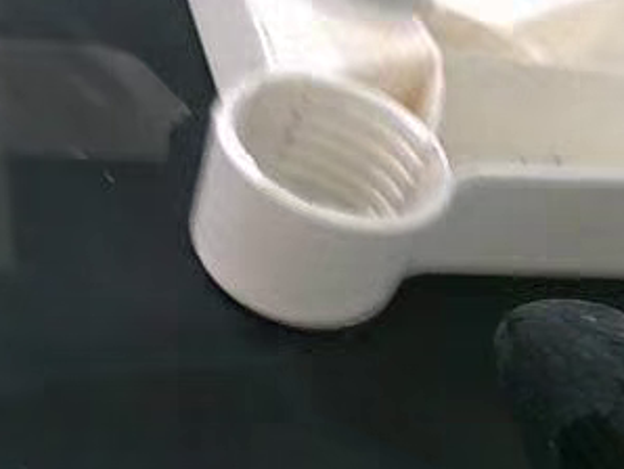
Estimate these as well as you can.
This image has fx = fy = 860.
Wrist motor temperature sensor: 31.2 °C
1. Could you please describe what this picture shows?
The picture shows a close-up of a white plastic-looking part with a hollow round socket at its corner, set against a dark surface, with a dark rounded object at the lower right.
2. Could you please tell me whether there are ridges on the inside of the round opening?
Yes, there are ridges on the inside of the round opening.
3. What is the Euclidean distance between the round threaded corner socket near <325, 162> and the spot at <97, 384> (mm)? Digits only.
87
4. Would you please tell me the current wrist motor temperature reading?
The wrist motor temperature reading is 31.2 °C.
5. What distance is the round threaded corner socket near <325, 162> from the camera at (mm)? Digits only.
240
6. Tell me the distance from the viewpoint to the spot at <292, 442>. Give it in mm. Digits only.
212
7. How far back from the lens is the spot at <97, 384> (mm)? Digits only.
205
